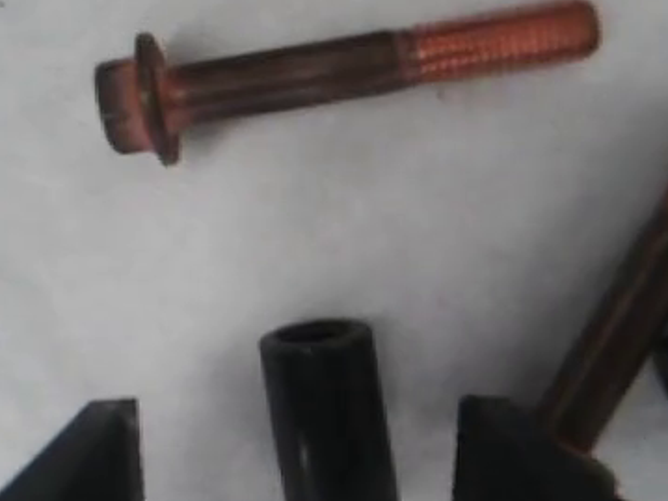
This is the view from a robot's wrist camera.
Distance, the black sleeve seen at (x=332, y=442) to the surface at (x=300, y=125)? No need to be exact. 5 centimeters.
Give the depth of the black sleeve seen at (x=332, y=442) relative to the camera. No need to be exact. 14 centimeters.
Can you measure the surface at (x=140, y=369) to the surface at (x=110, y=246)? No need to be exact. 2 centimeters.
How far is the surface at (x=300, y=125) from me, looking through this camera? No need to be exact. 15 centimeters.
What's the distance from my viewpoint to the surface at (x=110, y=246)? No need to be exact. 15 centimeters.
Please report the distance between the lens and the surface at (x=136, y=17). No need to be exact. 14 centimeters.
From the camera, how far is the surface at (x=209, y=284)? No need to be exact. 15 centimeters.
